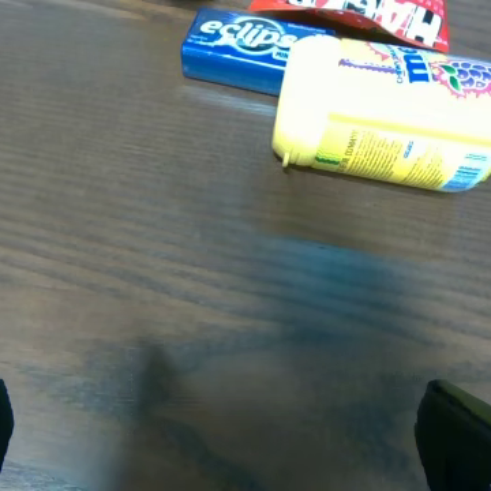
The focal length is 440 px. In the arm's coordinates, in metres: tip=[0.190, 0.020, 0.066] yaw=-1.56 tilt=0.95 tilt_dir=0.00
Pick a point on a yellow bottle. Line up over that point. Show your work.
Yellow bottle: pixel (396, 115)
Spot straight below the gripper: (204, 437)
Offset right in the image ≈ 0.073 m
Offset up in the image ≈ 0.113 m
Image right, in the arm's axes = (cos(yaw), sin(yaw)) = (cos(-1.56), sin(-1.56)) = (0.011, -1.000)
Image up, in the arm's axes = (-sin(yaw), cos(yaw)) = (1.000, 0.011)
Move = offset right × image right + offset up × image up = 0.073 × (0.011, -1.000) + 0.113 × (1.000, 0.011) = (0.114, -0.072) m
New position = tip + move = (0.190, 0.020) + (0.114, -0.072) = (0.304, -0.052) m
Distance to move = √(0.114² + (-0.072)²) = 0.135 m
Already lined up (within 0.02 m)? 0.135 ≥ 0.02, so no
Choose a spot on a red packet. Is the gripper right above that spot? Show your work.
Red packet: pixel (412, 19)
Spot straight below the gripper: (204, 437)
Offset right in the image ≈ 0.112 m
Offset up in the image ≈ 0.214 m
Image right, in the arm's axes = (cos(yaw), sin(yaw)) = (cos(-1.56), sin(-1.56)) = (0.011, -1.000)
Image up, in the arm's axes = (-sin(yaw), cos(yaw)) = (1.000, 0.011)
Move = offset right × image right + offset up × image up = 0.112 × (0.011, -1.000) + 0.214 × (1.000, 0.011) = (0.215, -0.110) m
New position = tip + move = (0.190, 0.020) + (0.215, -0.110) = (0.405, -0.090) m
Distance to move = √(0.215² + (-0.110)²) = 0.242 m
Lined up (within 0.02 m)? 0.242 ≥ 0.02, so no
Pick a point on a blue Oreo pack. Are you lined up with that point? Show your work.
Blue Oreo pack: pixel (236, 45)
Spot straight below the gripper: (204, 437)
Offset right in the image ≈ 0.013 m
Offset up in the image ≈ 0.186 m
Image right, in the arm's axes = (cos(yaw), sin(yaw)) = (cos(-1.56), sin(-1.56)) = (0.011, -1.000)
Image up, in the arm's axes = (-sin(yaw), cos(yaw)) = (1.000, 0.011)
Move = offset right × image right + offset up × image up = 0.013 × (0.011, -1.000) + 0.186 × (1.000, 0.011) = (0.186, -0.011) m
New position = tip + move = (0.190, 0.020) + (0.186, -0.011) = (0.376, 0.009) m
Distance to move = √(0.186² + (-0.011)²) = 0.186 m
Lined up (within 0.02 m)? 0.186 ≥ 0.02, so no
